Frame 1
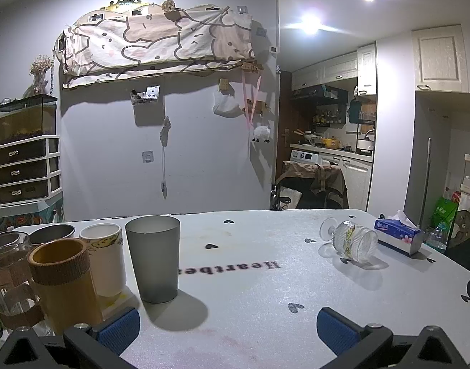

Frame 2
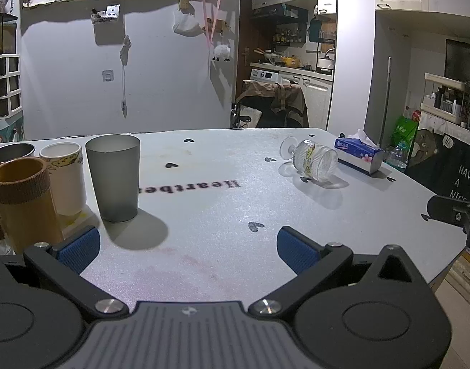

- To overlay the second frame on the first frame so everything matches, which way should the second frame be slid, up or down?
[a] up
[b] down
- b
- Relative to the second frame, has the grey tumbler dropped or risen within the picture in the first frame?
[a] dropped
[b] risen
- a
